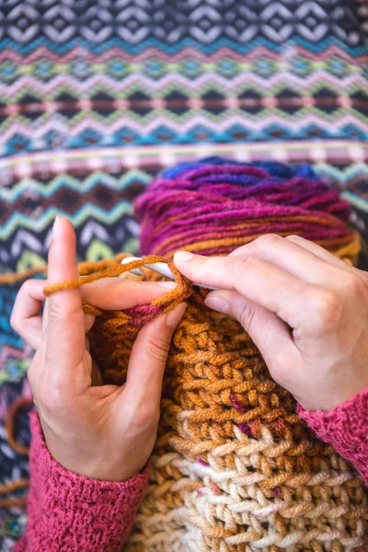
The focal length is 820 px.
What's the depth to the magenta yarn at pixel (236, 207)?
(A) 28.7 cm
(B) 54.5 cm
(B)
